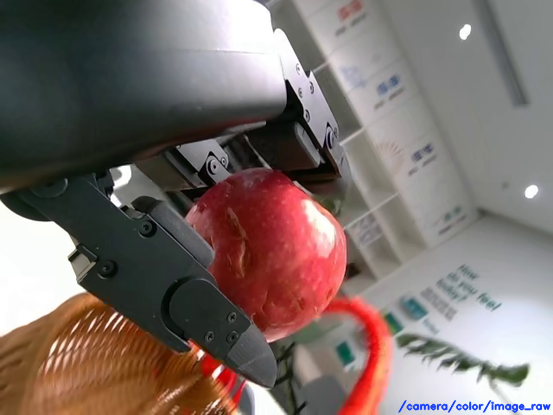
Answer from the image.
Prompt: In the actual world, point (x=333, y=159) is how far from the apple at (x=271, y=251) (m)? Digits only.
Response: 0.05

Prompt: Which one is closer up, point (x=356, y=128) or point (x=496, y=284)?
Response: point (x=496, y=284)

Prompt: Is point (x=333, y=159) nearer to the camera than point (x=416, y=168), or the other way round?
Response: point (x=333, y=159)

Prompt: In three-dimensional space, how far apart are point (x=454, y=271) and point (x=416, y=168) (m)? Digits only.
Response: 1.07

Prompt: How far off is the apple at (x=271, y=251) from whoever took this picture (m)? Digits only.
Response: 0.13

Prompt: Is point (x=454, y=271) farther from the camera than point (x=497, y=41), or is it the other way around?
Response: point (x=454, y=271)

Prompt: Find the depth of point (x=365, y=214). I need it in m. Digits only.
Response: 3.61

